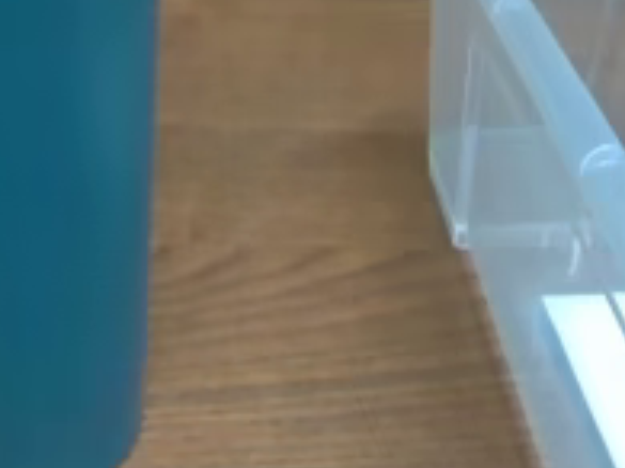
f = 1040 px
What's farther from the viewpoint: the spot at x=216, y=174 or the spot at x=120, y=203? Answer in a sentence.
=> In terms of distance to the camera, between the spot at x=216, y=174 and the spot at x=120, y=203 the larger belongs to the spot at x=216, y=174.
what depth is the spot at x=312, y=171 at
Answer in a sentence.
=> From the viewpoint of this photo, the spot at x=312, y=171 is 45.4 cm away.
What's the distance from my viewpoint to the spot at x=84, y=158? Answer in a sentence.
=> In camera coordinates, the spot at x=84, y=158 has a depth of 23.8 cm.
